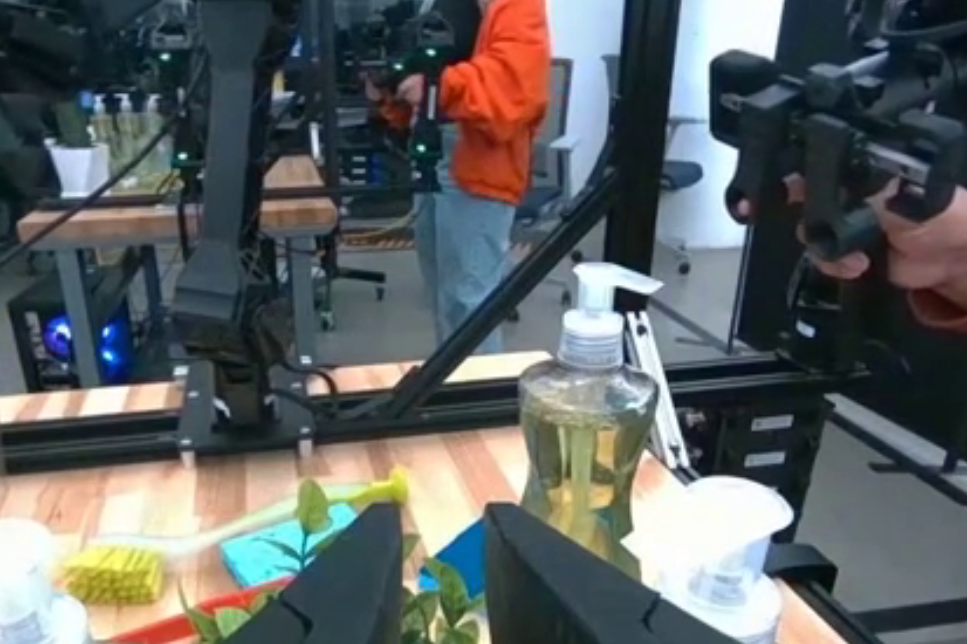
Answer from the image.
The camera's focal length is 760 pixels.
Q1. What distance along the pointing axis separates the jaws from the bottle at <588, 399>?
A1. It's 22.6 centimeters.

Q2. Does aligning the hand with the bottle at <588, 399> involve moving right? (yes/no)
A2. Yes.

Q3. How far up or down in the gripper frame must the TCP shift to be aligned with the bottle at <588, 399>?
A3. The gripper should go 5.6 centimeters down.

